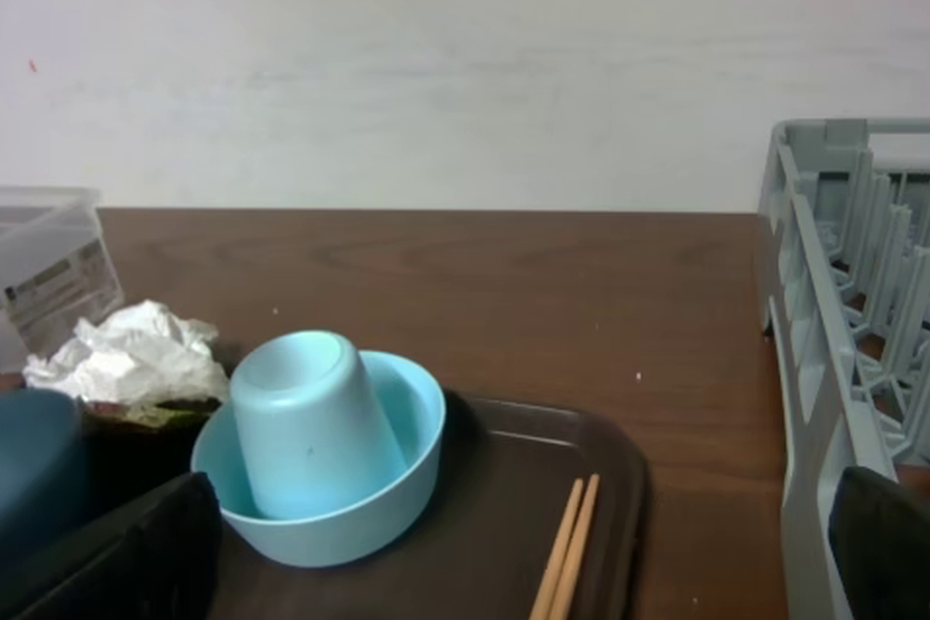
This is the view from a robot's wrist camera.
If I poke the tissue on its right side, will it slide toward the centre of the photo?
no
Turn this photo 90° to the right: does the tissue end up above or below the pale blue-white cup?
above
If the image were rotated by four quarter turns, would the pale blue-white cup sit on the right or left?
left
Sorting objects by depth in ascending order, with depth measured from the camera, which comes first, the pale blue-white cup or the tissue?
the pale blue-white cup
